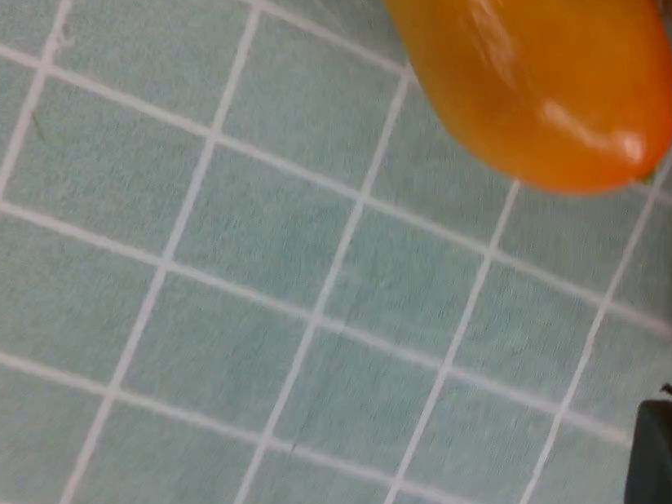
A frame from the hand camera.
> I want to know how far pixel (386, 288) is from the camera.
236 mm
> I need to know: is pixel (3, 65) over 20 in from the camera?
Nope
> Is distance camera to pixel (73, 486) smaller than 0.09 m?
Nope
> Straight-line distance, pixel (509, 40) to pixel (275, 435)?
135 mm
